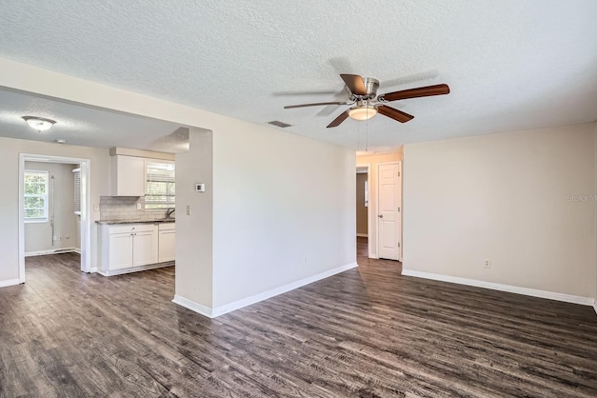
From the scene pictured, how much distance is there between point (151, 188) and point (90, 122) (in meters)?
2.65

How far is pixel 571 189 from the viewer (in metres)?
3.99

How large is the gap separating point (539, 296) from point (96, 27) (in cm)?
562

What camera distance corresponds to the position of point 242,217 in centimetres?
387

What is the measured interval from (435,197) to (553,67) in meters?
3.00

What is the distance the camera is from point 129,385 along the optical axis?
88.5 inches

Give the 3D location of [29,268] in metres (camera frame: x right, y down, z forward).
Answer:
(-5.14, 1.34, 5.89)

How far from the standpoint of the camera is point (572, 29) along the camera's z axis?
5.75ft

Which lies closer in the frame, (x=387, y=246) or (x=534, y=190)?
(x=534, y=190)

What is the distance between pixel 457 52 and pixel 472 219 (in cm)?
340

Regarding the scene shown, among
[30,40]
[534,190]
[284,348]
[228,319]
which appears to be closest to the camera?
[30,40]

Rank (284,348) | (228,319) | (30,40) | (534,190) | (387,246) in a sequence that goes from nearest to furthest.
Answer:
1. (30,40)
2. (284,348)
3. (228,319)
4. (534,190)
5. (387,246)

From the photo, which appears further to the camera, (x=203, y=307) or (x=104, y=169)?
(x=104, y=169)

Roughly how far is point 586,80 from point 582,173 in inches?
80.5

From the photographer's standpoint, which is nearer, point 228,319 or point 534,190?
point 228,319

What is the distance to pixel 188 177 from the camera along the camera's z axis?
387 centimetres

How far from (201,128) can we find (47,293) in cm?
345

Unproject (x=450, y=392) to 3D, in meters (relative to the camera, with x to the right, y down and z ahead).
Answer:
(1.06, 1.35, 2.12)

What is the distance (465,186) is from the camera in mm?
4779

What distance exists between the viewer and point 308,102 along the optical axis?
3.07 meters

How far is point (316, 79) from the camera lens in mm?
2476

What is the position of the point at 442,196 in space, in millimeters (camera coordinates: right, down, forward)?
(2370, -41, 5005)

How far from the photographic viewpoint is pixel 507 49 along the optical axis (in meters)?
2.00
